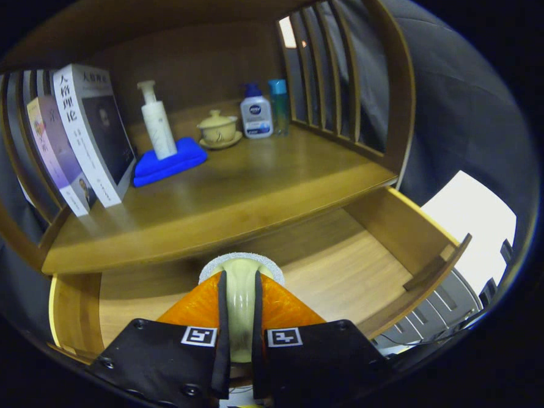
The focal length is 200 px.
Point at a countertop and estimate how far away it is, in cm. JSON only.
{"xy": [229, 197], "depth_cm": 24.1}
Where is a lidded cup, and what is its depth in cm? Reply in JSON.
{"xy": [218, 128], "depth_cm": 33.7}
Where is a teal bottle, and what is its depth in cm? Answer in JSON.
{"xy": [279, 105], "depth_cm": 35.4}
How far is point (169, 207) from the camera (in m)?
0.241
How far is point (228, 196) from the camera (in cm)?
24.2
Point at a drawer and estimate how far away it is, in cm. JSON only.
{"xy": [400, 225], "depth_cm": 21.9}
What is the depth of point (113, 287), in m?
0.246
